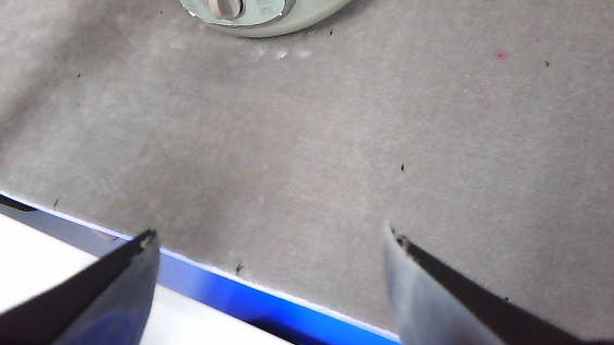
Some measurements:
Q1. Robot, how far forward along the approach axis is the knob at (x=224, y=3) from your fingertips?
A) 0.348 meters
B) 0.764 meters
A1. A)

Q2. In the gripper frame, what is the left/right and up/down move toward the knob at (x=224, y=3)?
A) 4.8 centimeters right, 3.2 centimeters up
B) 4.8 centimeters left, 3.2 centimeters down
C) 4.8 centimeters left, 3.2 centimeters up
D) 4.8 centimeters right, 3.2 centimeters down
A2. C)

